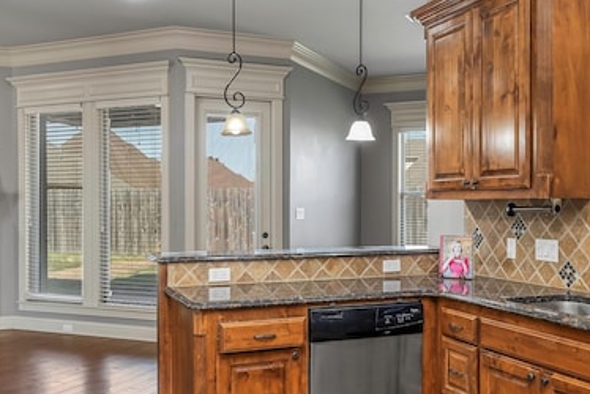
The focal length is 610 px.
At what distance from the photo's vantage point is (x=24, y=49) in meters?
6.79

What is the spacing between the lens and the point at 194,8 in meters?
5.49

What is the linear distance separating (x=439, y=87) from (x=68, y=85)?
4.51 metres

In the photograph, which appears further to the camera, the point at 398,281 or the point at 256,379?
the point at 398,281

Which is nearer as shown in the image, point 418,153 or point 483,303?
point 483,303

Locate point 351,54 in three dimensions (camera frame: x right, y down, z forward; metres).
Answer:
(0.64, -1.62, 6.96)

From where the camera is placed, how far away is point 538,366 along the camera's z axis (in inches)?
94.7

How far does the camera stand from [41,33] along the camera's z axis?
630 centimetres

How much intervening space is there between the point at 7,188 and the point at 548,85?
19.5 ft

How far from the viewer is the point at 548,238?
3.14 meters

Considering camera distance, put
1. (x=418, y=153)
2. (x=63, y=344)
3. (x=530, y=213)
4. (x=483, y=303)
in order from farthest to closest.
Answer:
(x=418, y=153) > (x=63, y=344) > (x=530, y=213) > (x=483, y=303)

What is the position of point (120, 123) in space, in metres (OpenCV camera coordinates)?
(-1.81, -0.76, 6.44)

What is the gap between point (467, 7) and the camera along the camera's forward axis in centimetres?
323

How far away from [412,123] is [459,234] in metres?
4.25

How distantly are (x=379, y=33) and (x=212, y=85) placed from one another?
1761 millimetres

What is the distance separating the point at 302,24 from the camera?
5898 mm

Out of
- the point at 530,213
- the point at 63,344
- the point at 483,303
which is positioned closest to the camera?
the point at 483,303

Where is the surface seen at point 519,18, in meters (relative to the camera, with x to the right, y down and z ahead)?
(1.07, -0.85, 2.88)

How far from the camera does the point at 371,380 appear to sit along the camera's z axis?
2.94 meters

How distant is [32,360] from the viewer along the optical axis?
5.43 metres

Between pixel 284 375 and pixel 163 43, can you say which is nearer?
pixel 284 375

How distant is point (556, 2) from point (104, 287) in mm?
5180

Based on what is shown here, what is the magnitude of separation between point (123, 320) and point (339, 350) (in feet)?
13.1
